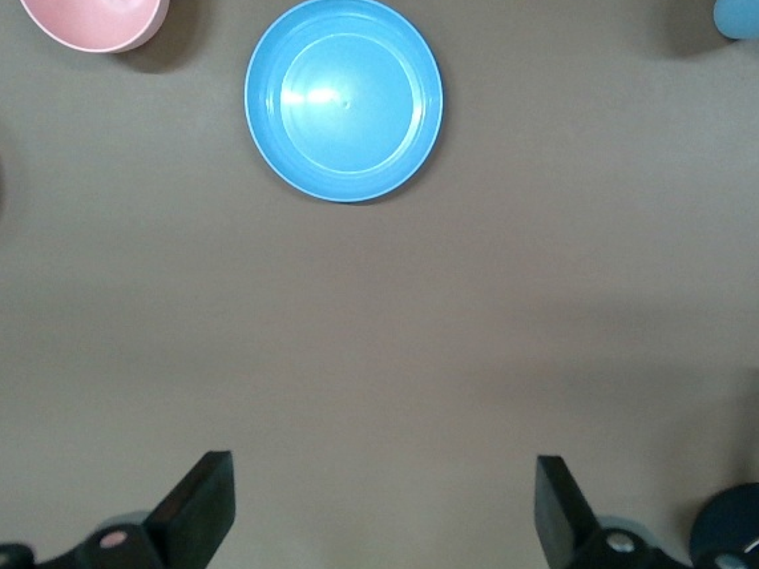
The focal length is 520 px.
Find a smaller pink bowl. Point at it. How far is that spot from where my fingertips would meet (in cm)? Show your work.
Where the fingertips would meet: at (389, 467), depth ~ 16.4 cm
Smaller pink bowl: at (88, 1), depth ~ 50.6 cm
Forward = object depth - fingertip depth = 50.6 - 16.4 = 34.2 cm
Right of the fingertips ~ -32.2 cm
Down from the fingertips ~ -33.6 cm
Total distance = sqrt(forward**2 + right**2 + down**2) = sqrt(34.2**2 + (-32.2)**2 + (-33.6)**2) = 57.8 cm
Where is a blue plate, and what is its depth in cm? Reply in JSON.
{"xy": [344, 96], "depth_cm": 53.0}
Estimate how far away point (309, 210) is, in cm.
56.0
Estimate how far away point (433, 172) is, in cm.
55.2
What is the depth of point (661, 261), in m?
0.571
